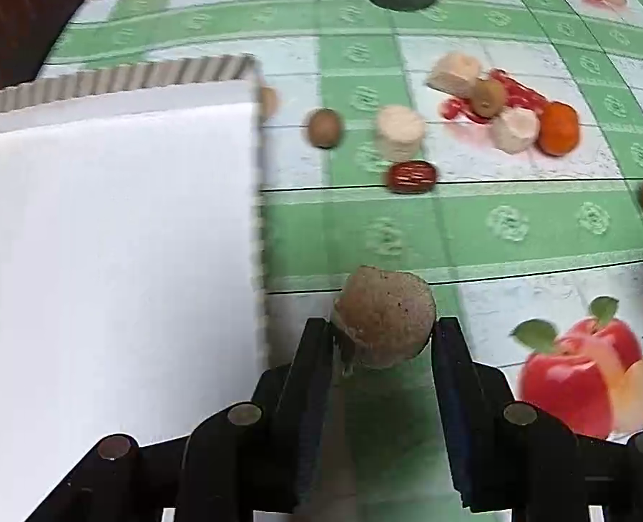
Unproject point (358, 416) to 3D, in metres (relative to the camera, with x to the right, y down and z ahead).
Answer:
(0.014, 0.067, 0.181)

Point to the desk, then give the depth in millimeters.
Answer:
(545, 241), 216 millimeters

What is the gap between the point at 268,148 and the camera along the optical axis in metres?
0.248

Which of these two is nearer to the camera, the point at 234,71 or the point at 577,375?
the point at 577,375

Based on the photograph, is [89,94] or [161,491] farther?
[89,94]

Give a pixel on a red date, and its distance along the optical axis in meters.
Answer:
(412, 176), 0.220 meters

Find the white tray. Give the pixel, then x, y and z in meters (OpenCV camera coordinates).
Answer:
(94, 249), at (-0.122, -0.004, 0.214)

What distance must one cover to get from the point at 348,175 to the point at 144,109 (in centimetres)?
13.9

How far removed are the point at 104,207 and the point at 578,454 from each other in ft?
0.790

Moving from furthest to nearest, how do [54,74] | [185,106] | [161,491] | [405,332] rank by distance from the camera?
[54,74] → [185,106] → [405,332] → [161,491]

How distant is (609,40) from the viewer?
0.307 meters

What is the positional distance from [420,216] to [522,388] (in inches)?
4.03

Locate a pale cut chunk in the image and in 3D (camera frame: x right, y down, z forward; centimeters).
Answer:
[515, 129], at (11.2, -7.6, 23.1)

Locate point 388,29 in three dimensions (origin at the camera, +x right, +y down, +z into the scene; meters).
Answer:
(0.047, -0.175, 0.300)

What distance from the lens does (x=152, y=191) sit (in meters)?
0.230

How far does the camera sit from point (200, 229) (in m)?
0.220

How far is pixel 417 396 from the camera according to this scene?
0.183 meters

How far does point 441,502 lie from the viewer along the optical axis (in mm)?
162

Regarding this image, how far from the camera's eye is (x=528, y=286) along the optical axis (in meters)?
0.205

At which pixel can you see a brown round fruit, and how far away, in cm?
(384, 323), 11.2 cm

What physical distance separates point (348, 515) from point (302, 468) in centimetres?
11.0

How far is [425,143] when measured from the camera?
24.8 centimetres
